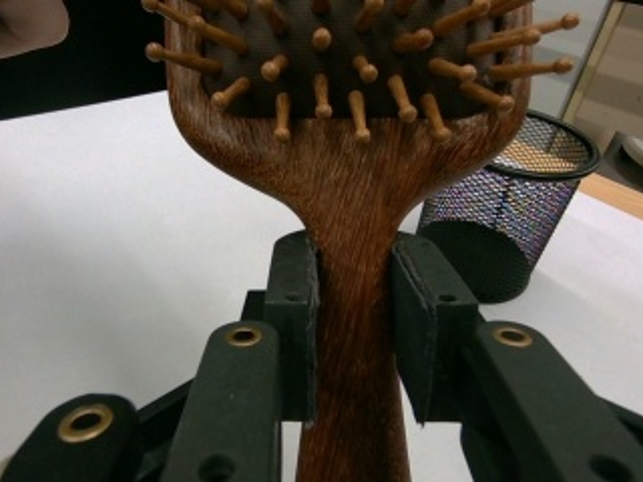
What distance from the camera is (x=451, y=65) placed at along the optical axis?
0.078m

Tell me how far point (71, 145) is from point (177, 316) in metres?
0.247

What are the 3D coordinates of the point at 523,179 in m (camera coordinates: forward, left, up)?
(0.224, -0.103, 0.031)

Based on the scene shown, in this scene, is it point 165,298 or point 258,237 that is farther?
point 258,237

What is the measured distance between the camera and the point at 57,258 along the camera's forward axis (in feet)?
0.931

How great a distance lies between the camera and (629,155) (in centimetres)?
175.3

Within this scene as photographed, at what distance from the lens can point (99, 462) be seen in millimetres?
49

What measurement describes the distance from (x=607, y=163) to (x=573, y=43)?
2.328 ft

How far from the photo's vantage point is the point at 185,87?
82mm

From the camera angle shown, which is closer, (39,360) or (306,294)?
(306,294)

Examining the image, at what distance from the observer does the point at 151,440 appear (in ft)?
0.204

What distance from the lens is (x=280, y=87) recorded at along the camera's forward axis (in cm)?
8.1

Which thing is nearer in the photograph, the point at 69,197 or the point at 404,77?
the point at 404,77

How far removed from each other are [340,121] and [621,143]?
88.90 inches

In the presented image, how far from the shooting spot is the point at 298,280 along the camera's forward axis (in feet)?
0.243

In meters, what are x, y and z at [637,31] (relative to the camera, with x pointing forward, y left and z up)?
(1.150, -0.827, 0.550)
